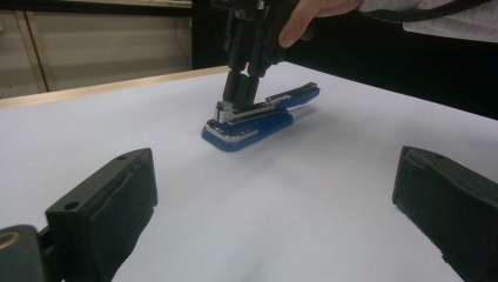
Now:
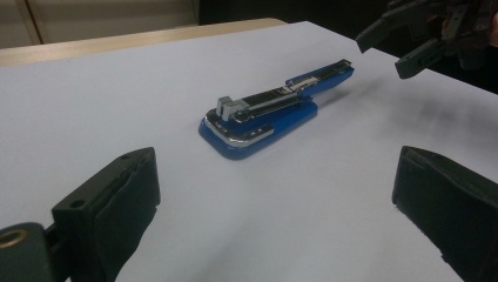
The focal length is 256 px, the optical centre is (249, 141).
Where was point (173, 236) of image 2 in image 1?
[188, 195]
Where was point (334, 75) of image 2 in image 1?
[303, 93]
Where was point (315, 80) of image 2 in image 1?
[288, 97]
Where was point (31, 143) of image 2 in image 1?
[78, 145]
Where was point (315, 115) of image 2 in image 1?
[291, 123]
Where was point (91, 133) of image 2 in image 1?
[120, 138]
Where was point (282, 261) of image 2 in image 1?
[268, 208]
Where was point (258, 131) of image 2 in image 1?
[247, 131]
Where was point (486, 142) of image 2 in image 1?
[430, 137]
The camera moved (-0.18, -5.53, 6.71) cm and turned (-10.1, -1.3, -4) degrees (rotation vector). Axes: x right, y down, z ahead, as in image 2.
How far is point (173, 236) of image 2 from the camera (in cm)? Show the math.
In image 1: (188, 195)
Lens distortion: small
With the camera's turn undone = (188, 195) rotated by (10.1, 1.3, 4) degrees = (193, 145)
Parallax in y = 145 − 236 = -91 px
Pixels from centre = 145 − 141 = 4 px
Depth = (focal length × move down − pixels from centre × move ahead) / parallax = (256 × (-5.53) − 4 × 6.71) / (-91) = (-1415.68 − 26.84) / (-91) = -1442.52 / (-91) = 15.9 cm
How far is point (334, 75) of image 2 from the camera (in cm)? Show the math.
In image 1: (303, 93)
Lens distortion: small
With the camera's turn undone = (303, 93) rotated by (10.1, 1.3, 4) degrees = (317, 48)
Parallax in y = 48 − 75 = -27 px
Pixels from centre = 48 − 141 = -93 px
Depth = (focal length × move down − pixels from centre × move ahead) / parallax = (256 × (-5.53) − (-93) × 6.71) / (-27) = (-1415.68 − (-624.03)) / (-27) = -791.65 / (-27) = 29.3 cm
